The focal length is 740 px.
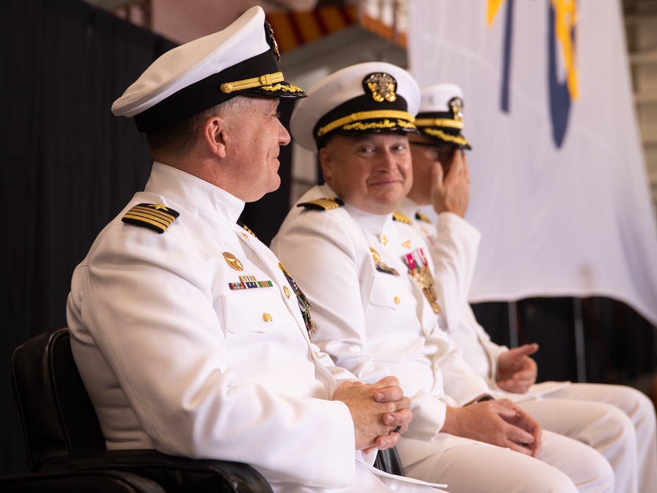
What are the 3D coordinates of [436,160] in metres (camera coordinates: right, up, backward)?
(0.36, 0.29, -2.45)

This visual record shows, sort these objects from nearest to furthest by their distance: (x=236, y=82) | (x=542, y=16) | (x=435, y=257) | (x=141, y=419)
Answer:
(x=141, y=419)
(x=236, y=82)
(x=435, y=257)
(x=542, y=16)

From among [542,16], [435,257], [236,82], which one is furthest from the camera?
[542,16]

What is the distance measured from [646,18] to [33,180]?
37.1 feet

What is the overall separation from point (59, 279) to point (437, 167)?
1.22m

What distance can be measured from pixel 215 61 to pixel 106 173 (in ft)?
3.86

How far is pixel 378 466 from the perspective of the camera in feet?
5.02

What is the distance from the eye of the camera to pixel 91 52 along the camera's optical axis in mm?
2278

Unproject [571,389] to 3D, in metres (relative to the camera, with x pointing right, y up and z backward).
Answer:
(0.84, -0.49, -2.54)

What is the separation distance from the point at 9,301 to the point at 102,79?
29.1 inches

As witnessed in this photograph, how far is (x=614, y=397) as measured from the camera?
250 cm

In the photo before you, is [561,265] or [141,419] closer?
[141,419]

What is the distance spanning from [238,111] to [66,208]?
107 cm

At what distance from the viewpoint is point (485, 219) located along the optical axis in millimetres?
3049

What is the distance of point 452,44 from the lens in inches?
110

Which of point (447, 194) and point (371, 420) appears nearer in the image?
point (371, 420)

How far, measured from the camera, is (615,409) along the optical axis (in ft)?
7.44

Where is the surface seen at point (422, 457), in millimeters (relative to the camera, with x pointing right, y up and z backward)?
(216, -486, -1703)

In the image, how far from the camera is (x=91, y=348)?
1210 mm

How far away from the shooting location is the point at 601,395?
2.51m

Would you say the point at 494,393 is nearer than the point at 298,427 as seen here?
No

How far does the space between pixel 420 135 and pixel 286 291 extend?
3.82 ft

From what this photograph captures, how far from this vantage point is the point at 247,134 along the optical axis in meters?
1.39
